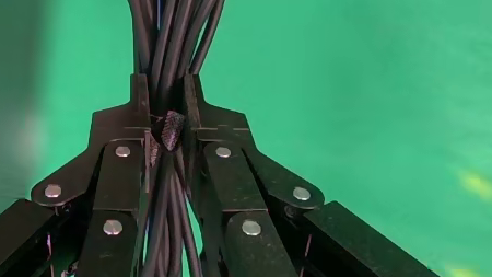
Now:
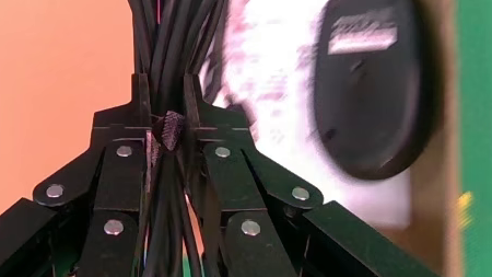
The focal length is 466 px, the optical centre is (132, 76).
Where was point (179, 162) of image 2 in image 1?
moved
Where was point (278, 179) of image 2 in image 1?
on the gripper
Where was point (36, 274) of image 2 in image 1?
on the gripper
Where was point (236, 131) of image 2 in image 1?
on the gripper
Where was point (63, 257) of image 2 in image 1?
on the gripper
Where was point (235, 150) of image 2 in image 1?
on the gripper
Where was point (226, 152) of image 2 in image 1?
on the gripper
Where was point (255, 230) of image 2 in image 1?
on the gripper
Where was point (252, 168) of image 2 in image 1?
on the gripper
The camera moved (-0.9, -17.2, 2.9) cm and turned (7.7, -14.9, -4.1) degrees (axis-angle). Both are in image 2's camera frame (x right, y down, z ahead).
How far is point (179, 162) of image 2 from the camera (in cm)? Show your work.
Same point in image 1: it moved, so can't triangulate
Depth: about 15.2 cm
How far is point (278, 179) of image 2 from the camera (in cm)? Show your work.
Same point in image 1: it moves with the camera, so can't triangulate
Depth: about 11.0 cm
